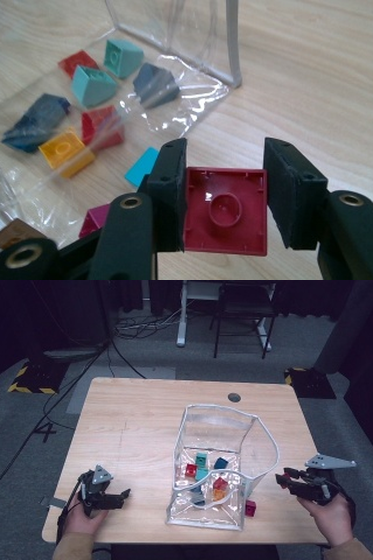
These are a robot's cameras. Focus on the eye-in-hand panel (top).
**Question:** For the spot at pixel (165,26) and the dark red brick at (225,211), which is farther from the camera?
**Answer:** the spot at pixel (165,26)

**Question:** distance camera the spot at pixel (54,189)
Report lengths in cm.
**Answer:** about 23.2 centimetres

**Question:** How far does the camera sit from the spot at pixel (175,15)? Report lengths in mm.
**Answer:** about 348 millimetres

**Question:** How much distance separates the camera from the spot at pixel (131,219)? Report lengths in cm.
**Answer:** about 6.3 centimetres

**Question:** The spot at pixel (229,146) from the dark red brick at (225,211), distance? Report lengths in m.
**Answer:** about 0.143 metres

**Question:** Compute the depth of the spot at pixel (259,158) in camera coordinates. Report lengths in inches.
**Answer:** about 8.7 inches

